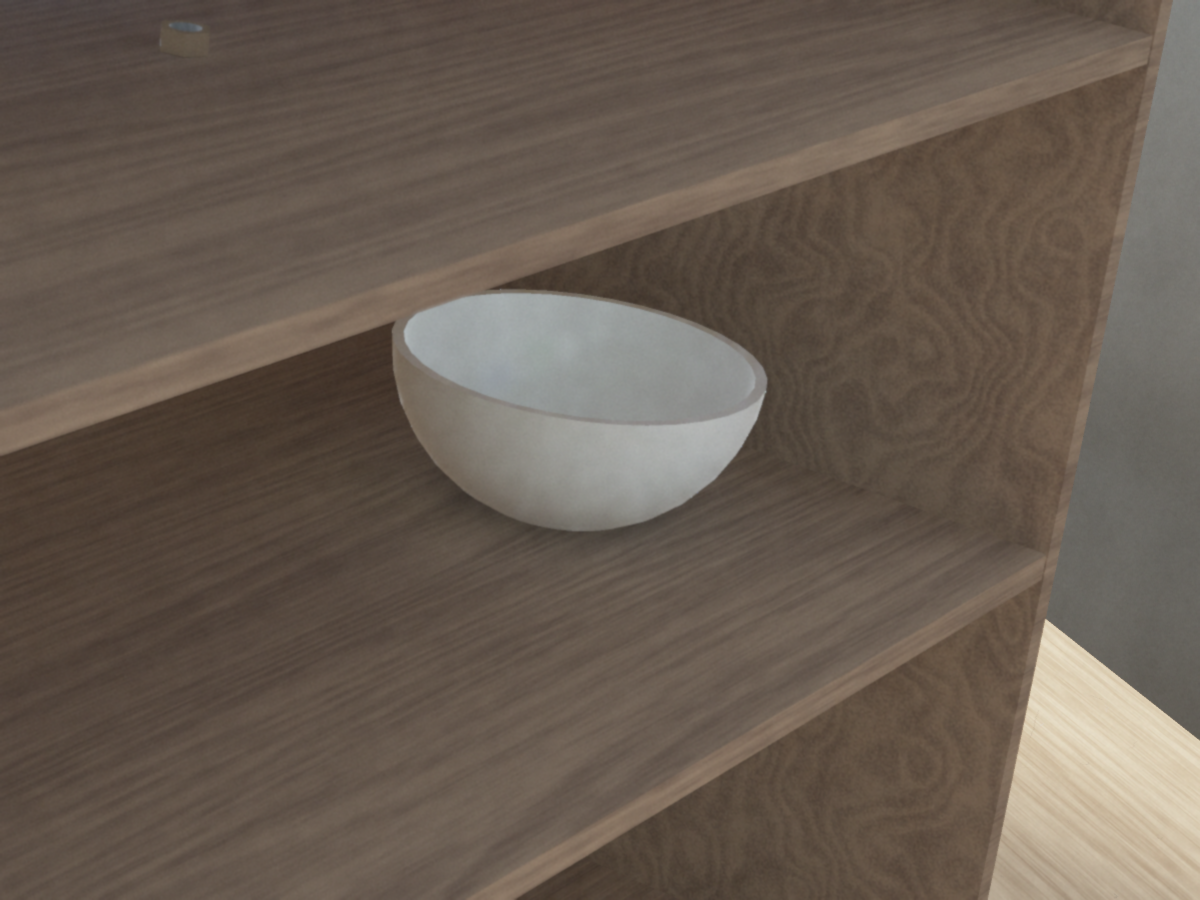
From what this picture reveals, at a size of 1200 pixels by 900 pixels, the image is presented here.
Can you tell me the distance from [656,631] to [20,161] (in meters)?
0.242

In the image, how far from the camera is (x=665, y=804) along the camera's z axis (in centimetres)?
72.5

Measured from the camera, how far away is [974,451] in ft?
2.881

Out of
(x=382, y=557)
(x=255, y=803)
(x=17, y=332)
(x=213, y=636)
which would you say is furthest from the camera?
(x=382, y=557)

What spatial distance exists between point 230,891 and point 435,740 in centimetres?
8.4

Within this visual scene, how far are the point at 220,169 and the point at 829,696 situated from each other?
233mm

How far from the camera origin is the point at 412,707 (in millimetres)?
738

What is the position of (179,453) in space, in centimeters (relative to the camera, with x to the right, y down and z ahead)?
(-10.6, 0.1, 85.5)

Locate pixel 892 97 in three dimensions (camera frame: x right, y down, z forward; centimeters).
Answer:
(6.3, -7.6, 73.3)

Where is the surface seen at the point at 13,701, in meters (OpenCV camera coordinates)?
(-0.123, 0.053, 0.713)

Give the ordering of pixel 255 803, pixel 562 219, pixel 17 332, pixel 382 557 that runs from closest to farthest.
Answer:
pixel 17 332, pixel 562 219, pixel 255 803, pixel 382 557

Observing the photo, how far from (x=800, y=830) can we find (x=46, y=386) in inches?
18.42

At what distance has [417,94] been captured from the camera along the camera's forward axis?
0.682 meters

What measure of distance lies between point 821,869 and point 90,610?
10.23 inches

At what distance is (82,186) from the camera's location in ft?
1.953

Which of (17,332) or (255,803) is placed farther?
(255,803)

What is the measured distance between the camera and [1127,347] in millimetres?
1384

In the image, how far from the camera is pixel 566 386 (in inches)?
35.07

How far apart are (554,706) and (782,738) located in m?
0.195

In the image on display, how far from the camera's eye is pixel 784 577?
0.835 meters

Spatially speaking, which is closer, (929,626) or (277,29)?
(277,29)

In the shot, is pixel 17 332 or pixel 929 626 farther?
pixel 929 626

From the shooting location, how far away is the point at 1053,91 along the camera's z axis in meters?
0.783
